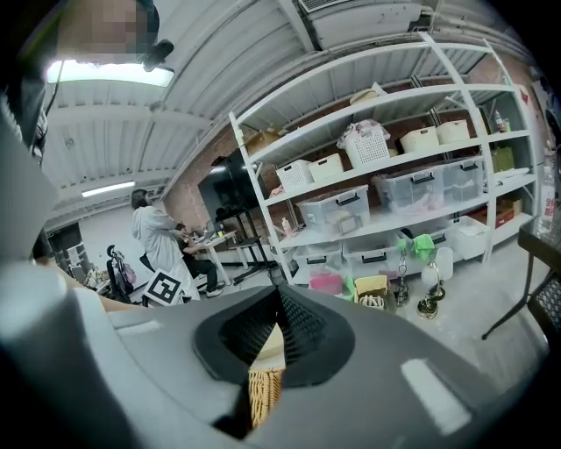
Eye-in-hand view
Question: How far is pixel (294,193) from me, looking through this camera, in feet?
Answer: 3.4

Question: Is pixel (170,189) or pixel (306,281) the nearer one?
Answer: pixel (306,281)

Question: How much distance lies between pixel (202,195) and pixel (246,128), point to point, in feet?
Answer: 4.1

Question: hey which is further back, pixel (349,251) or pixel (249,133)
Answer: pixel (249,133)

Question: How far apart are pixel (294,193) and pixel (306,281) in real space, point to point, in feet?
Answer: 2.8

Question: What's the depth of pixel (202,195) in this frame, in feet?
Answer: 6.3

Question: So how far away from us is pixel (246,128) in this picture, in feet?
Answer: 4.1

